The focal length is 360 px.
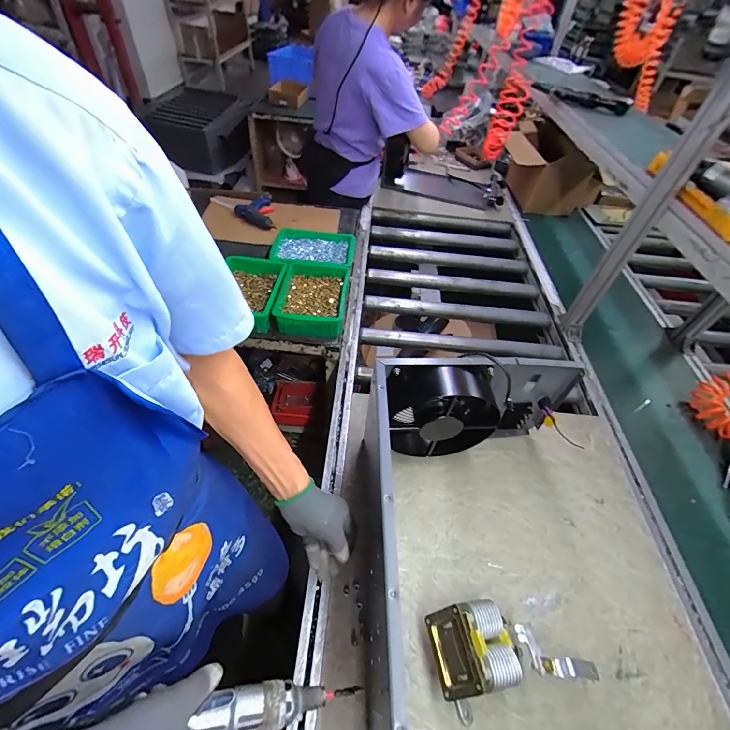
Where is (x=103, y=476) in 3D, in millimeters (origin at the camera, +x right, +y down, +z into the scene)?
(-181, 77, 248)

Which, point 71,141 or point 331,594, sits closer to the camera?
point 71,141

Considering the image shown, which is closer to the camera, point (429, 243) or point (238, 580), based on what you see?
point (238, 580)

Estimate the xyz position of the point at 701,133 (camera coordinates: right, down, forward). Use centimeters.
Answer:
(62.5, -43.0, 66.7)

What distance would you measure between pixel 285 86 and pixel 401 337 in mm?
2039

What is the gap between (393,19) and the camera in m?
1.08

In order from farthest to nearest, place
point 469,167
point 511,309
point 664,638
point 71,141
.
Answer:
point 469,167 → point 511,309 → point 664,638 → point 71,141

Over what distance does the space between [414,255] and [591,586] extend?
106.0 centimetres

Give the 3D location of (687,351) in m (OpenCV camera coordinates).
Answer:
(0.895, -0.038, 0.999)

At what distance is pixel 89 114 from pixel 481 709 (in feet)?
2.50

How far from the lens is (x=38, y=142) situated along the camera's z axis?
0.17m

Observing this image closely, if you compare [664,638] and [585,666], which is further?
[664,638]

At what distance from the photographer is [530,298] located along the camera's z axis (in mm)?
1194

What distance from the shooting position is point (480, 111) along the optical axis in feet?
5.79

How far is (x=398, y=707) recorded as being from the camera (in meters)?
0.32

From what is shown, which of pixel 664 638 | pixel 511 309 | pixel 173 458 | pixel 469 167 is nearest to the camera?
pixel 173 458

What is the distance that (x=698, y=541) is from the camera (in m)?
0.68

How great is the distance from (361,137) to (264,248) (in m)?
0.51

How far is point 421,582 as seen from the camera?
2.005 ft

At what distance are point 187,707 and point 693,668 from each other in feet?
2.35

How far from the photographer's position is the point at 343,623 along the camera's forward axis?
1.869 feet

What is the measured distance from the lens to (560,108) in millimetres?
1187

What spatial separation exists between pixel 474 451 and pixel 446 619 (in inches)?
13.01
